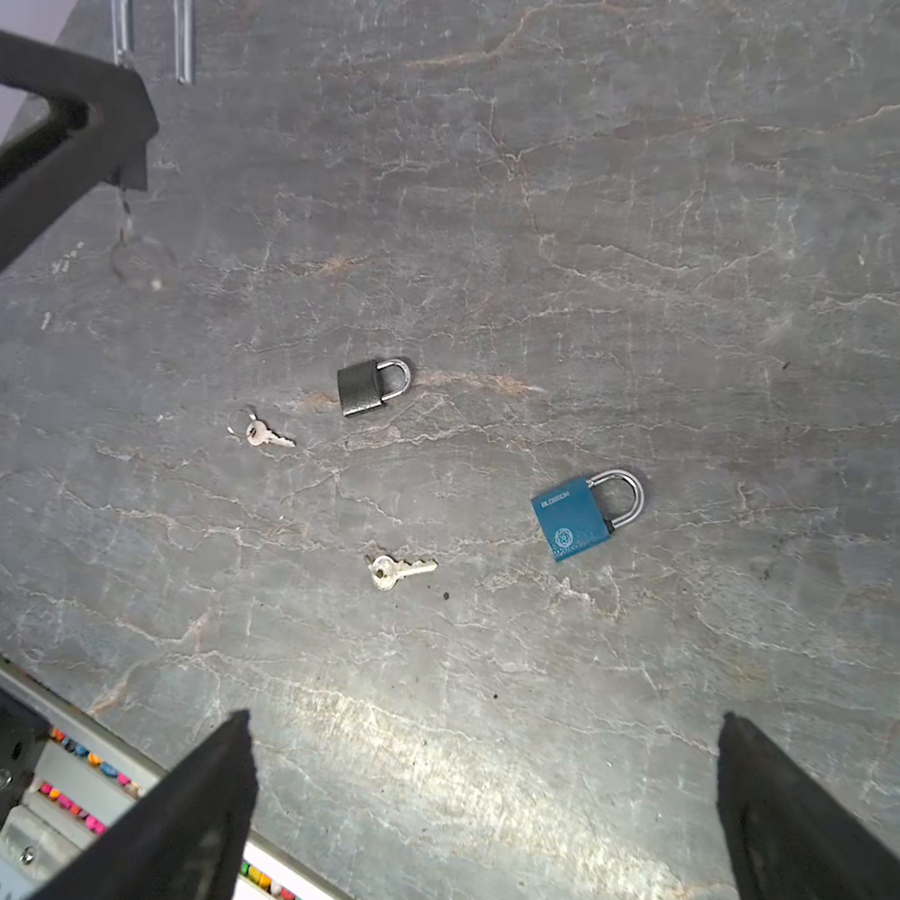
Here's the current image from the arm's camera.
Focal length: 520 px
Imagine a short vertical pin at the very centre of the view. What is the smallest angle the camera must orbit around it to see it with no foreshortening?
Approx. 69°
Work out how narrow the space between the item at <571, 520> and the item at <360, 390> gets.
Approx. 115 millimeters
